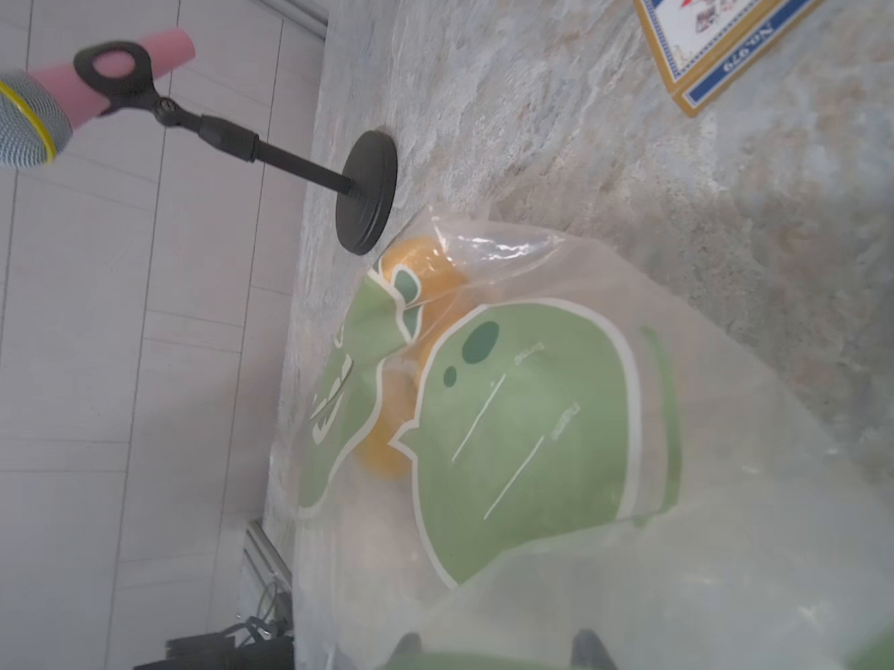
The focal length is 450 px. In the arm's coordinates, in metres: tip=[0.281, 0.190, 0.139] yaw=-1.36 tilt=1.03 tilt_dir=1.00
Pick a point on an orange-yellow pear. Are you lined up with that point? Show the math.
Orange-yellow pear: at (427, 263)
Where the gripper would land if lowered straight down: (500, 649)
Gap right in the picture ≈ -0.200 m
Gap up in the picture ≈ 0.182 m
Picture right, in the arm's axes = (cos(yaw), sin(yaw)) = (cos(-1.36), sin(-1.36)) = (0.209, -0.978)
Picture up, in the arm's axes = (-sin(yaw), cos(yaw)) = (0.978, 0.209)
Move = gap right * picture right + gap up * picture up = -0.200 * (0.209, -0.978) + 0.182 * (0.978, 0.209) = (0.136, 0.234) m
Target = tip + move = (0.281, 0.190) + (0.136, 0.234) = (0.417, 0.424) m
Distance to move = sqrt(0.136^2 + 0.234^2) = 0.271 m
Lined up (within 0.02 m)? 0.271 >= 0.02, so no
